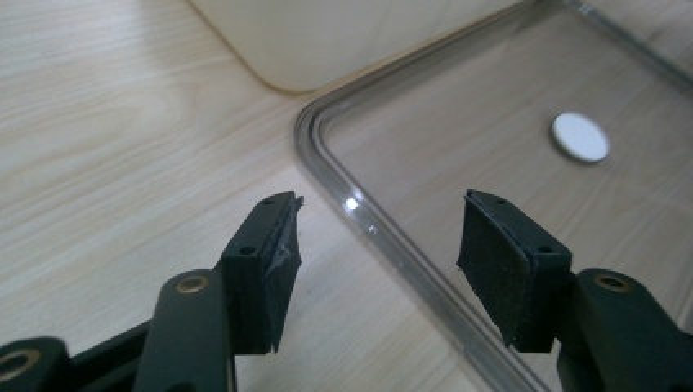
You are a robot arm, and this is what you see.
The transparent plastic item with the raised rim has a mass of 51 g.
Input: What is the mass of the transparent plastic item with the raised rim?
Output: 51 g
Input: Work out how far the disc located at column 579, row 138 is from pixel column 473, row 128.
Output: About 68 mm apart.
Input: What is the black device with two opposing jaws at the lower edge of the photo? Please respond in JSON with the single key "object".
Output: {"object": "gripper"}
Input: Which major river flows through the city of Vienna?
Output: The Danube
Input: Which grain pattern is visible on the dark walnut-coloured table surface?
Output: The surface is pale, with a fine wood grain.
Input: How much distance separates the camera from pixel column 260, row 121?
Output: It's about 174 mm away.
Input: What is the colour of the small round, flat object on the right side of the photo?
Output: The small round, flat object is white.
